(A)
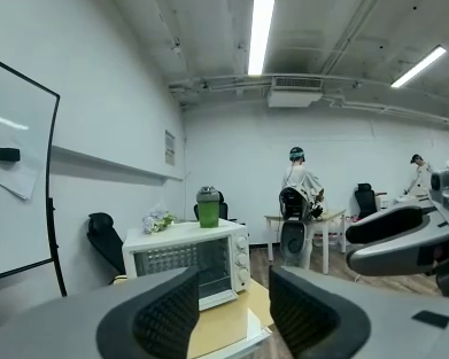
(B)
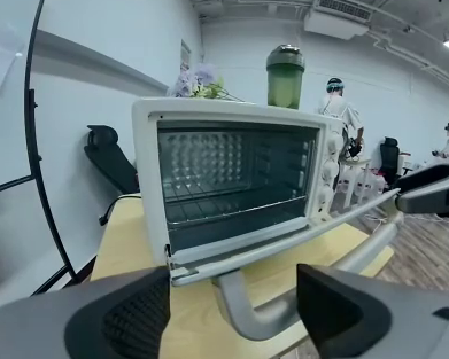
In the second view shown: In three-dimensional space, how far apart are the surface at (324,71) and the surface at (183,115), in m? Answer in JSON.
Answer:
{"result_m": 3.52}
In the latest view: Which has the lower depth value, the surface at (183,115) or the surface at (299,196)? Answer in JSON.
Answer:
{"result": "surface at (183,115)"}
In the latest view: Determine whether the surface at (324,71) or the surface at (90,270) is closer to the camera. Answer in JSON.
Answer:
{"result": "surface at (90,270)"}
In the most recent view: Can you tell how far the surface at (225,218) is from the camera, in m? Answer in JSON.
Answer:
{"result_m": 0.30}
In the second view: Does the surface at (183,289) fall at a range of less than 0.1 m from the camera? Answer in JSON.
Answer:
{"result": false}
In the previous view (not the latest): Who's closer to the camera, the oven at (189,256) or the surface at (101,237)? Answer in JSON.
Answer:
{"result": "oven at (189,256)"}
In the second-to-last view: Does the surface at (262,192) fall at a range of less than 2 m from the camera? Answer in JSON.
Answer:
{"result": false}
